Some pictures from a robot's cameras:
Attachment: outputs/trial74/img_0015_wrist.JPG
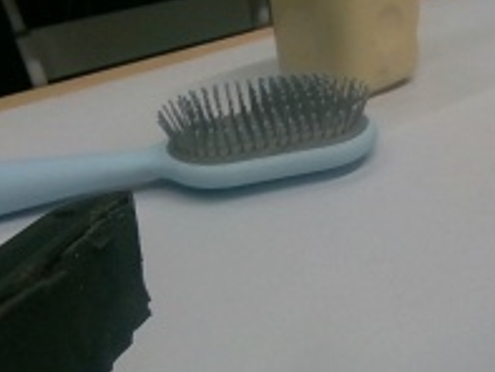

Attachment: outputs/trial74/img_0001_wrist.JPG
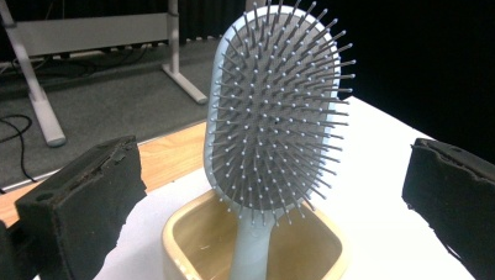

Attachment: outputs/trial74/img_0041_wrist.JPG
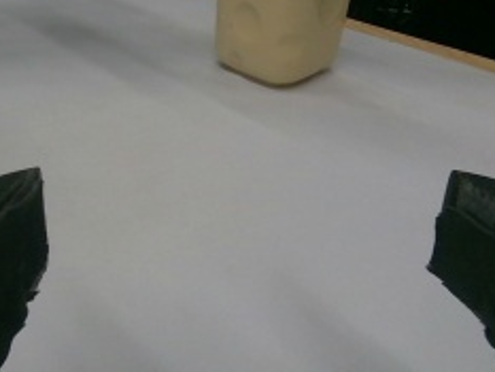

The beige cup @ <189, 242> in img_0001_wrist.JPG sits 168 mm from the camera.
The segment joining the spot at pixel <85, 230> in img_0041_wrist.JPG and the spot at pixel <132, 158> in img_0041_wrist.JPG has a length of 66 mm.
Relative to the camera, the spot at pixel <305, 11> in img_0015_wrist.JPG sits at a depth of 352 mm.
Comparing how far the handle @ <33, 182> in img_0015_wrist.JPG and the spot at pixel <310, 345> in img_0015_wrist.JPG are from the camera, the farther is the handle @ <33, 182> in img_0015_wrist.JPG.
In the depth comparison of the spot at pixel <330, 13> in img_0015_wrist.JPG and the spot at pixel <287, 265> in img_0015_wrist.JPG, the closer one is the spot at pixel <287, 265> in img_0015_wrist.JPG.
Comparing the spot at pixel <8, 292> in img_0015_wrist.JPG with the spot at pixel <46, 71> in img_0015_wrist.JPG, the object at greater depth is the spot at pixel <46, 71> in img_0015_wrist.JPG.
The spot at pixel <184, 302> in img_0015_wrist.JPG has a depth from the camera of 226 mm.
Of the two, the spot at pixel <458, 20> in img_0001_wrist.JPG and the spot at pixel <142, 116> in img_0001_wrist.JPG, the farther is the spot at pixel <142, 116> in img_0001_wrist.JPG.
